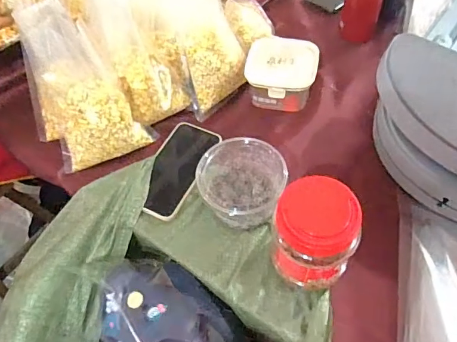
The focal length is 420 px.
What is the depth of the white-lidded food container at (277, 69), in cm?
69.2
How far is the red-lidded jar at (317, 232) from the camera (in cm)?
48.9
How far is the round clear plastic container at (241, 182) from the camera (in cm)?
57.7
